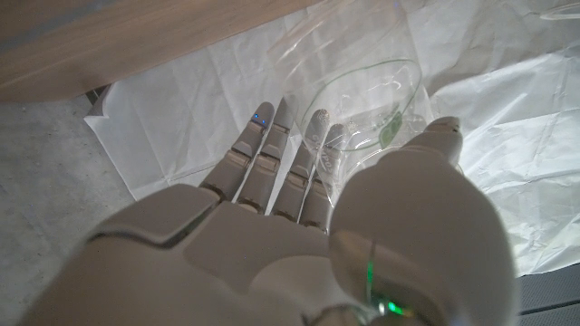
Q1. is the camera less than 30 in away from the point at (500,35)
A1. yes

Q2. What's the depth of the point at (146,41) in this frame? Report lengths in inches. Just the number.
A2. 14.8

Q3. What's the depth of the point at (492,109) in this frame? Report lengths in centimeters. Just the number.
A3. 47.5

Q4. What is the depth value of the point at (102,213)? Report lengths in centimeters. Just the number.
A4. 57.3

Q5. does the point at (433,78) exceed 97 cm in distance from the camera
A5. no

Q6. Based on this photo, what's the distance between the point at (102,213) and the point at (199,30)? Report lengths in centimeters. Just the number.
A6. 54.3

